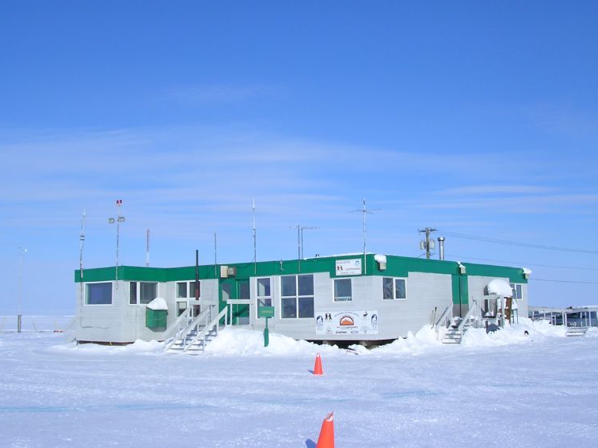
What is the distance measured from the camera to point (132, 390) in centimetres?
1576

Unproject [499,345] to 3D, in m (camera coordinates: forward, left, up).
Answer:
(29.32, -7.95, -4.82)

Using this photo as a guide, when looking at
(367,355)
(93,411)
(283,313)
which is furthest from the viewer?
(283,313)

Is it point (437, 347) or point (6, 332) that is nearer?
point (437, 347)

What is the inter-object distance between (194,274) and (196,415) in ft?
68.9

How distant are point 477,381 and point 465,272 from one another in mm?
18414

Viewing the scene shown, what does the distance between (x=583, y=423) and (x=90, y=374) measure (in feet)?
42.4

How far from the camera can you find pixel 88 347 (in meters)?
32.1

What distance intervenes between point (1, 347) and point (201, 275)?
9.30 metres

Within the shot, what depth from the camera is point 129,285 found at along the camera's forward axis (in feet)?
107

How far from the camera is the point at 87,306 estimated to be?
111 ft

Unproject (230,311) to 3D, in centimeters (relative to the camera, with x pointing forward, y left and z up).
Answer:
(3226, 301, -383)

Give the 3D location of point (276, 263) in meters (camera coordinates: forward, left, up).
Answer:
(30.71, 0.96, -1.67)

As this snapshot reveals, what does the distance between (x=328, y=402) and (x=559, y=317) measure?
3313 centimetres

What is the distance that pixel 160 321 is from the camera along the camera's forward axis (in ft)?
109

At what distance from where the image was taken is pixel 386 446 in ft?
31.5

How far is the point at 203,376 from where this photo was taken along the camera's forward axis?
18.9 m

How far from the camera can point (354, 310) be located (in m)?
28.7

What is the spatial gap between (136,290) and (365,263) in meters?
10.8

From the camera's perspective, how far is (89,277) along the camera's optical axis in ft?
111

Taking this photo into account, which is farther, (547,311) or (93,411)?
(547,311)

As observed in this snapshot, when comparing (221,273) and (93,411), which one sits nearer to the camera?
(93,411)

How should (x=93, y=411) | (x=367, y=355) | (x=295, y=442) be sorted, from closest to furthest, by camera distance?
(x=295, y=442)
(x=93, y=411)
(x=367, y=355)
